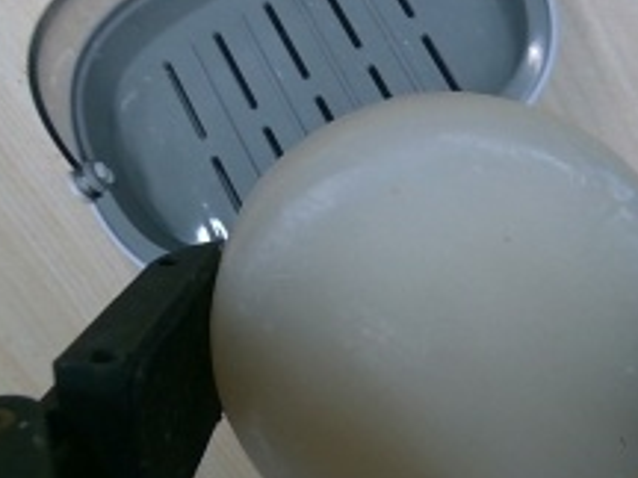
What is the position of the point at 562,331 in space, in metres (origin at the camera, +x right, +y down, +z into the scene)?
(0.029, 0.011, 0.074)

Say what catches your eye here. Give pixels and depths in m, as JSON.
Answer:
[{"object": "cream-white round soap ball", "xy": [459, 326], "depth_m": 0.075}]

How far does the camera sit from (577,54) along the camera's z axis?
0.666 ft

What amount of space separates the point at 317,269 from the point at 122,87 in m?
0.133

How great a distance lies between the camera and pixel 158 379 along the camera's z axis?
72mm

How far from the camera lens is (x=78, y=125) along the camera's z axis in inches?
7.10

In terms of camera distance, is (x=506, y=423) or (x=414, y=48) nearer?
(x=506, y=423)

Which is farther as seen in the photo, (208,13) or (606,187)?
(208,13)

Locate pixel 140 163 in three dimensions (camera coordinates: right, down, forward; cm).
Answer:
(-5.2, -2.2, 19.5)

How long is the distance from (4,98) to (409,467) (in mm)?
192

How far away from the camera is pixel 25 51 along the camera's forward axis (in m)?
0.215

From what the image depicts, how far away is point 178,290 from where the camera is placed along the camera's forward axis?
0.082 m

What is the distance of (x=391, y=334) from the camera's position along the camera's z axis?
76mm

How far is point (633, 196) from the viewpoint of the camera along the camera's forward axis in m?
0.075

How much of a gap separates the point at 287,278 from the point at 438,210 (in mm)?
20

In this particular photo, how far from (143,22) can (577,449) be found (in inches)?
6.12

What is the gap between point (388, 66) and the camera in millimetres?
182
